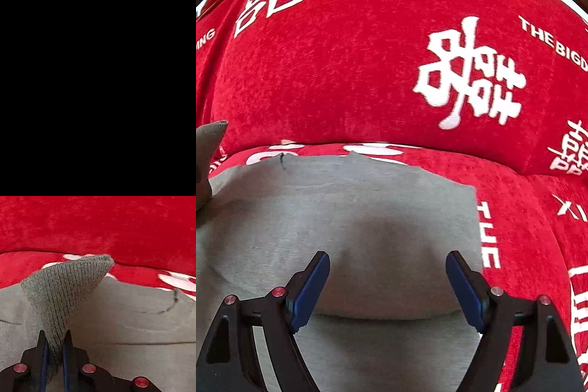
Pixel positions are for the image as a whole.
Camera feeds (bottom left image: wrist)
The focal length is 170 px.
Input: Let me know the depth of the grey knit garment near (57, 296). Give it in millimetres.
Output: 107 millimetres
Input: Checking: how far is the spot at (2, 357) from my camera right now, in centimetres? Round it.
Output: 17 centimetres
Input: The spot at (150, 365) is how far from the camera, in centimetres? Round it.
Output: 19 centimetres
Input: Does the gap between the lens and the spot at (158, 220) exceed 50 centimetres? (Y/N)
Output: N
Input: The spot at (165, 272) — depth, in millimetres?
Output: 316 millimetres
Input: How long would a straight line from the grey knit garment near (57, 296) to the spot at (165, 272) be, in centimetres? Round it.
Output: 27 centimetres
